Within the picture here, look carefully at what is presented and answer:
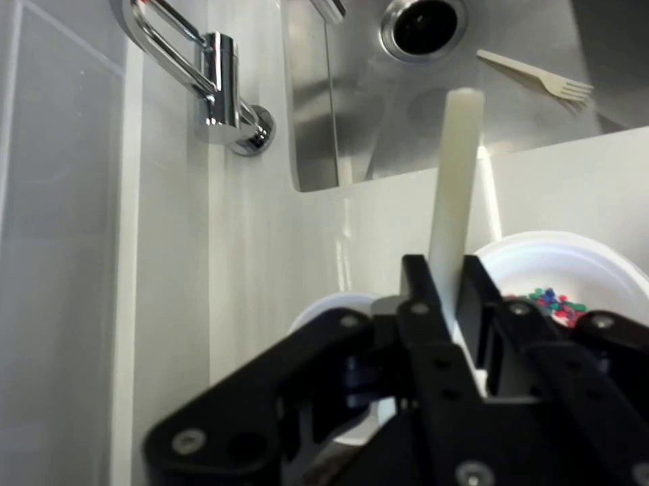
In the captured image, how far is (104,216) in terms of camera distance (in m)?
0.40

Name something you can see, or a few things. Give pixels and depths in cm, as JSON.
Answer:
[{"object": "pale stick-like handle", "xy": [458, 148], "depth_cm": 14.8}, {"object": "tiled wall", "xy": [61, 168], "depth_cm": 36.9}]

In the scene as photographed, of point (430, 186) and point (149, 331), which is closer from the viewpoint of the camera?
point (149, 331)

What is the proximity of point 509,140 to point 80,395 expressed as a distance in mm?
516

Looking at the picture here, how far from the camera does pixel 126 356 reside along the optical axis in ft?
1.27

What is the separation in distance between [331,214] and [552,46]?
1.217 feet

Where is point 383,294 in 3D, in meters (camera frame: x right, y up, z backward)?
(0.052, -0.045, -0.433)

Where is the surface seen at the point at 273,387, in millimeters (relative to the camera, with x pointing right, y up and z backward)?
(-10, -28, -97)

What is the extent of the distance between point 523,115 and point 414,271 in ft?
1.69

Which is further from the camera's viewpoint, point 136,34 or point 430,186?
point 430,186

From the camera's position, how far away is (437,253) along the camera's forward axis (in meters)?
0.16

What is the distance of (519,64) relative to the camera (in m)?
0.60

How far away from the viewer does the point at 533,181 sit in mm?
409

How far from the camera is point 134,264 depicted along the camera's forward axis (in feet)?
1.32

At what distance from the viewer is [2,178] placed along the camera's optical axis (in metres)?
0.32

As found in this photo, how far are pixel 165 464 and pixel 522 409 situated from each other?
0.210 feet

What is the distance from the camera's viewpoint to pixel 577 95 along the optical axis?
57.0cm

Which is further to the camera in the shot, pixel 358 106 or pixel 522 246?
pixel 358 106
